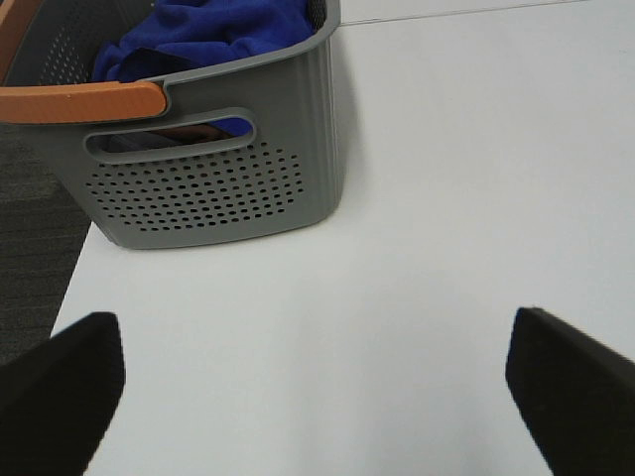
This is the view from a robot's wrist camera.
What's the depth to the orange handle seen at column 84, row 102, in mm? 311 mm
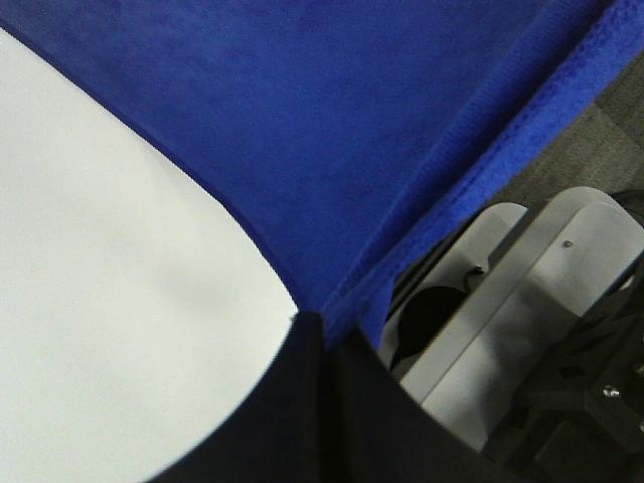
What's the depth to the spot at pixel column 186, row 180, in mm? 376 mm
